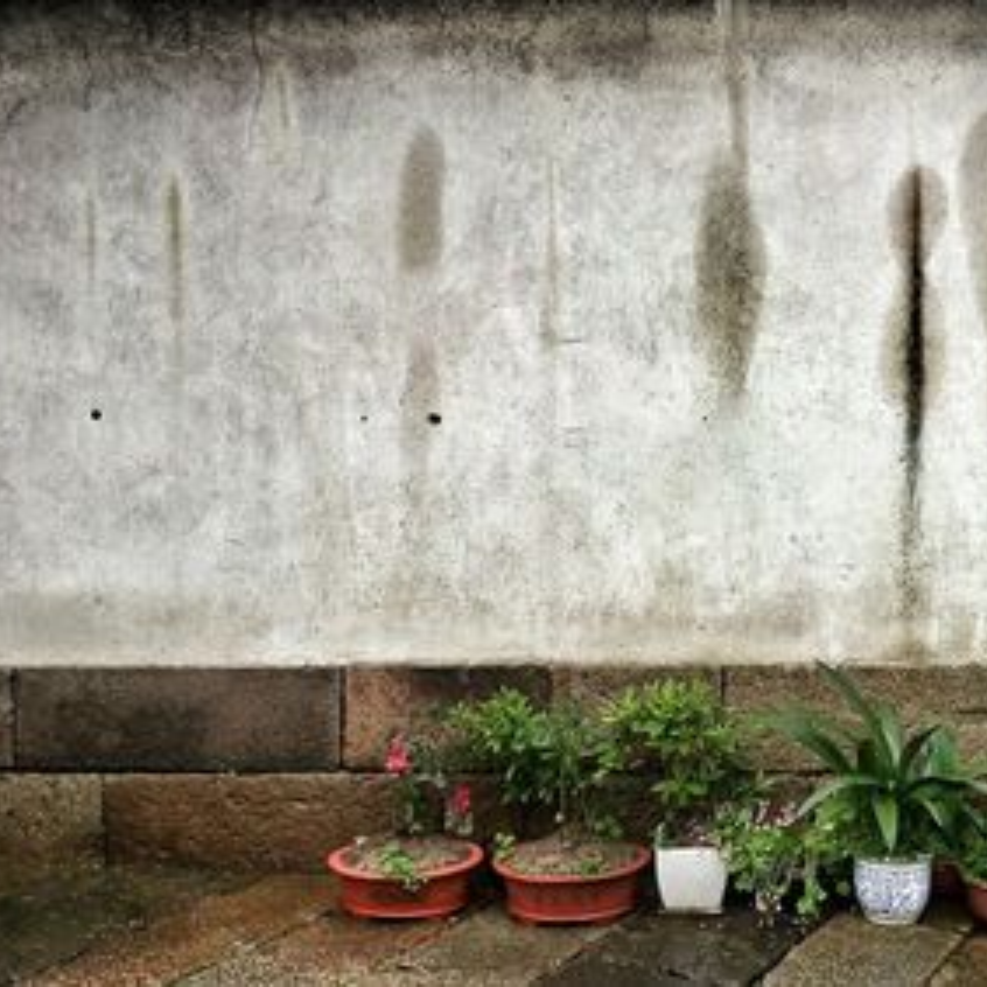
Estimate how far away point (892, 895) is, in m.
5.66
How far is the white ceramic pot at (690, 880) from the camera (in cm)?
584.8
